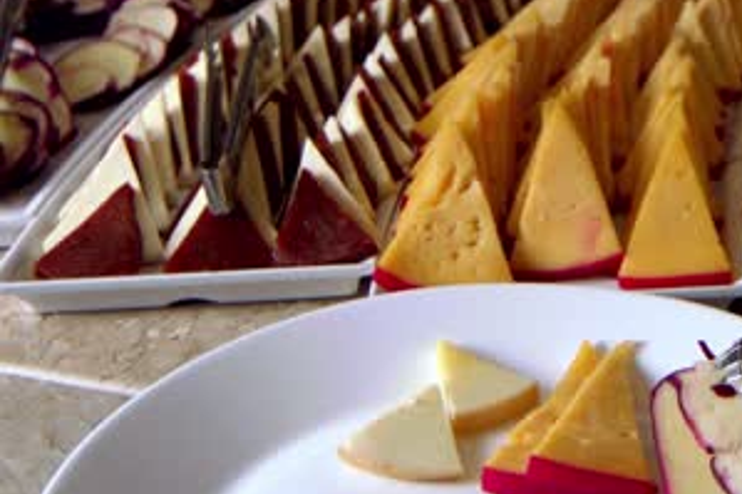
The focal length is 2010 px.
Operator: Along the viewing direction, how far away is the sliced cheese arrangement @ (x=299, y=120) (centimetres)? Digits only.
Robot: 77.8
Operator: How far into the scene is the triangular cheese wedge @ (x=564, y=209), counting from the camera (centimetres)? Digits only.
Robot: 69.7
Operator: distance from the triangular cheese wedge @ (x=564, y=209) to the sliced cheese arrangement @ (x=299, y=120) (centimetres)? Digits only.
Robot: 13.6
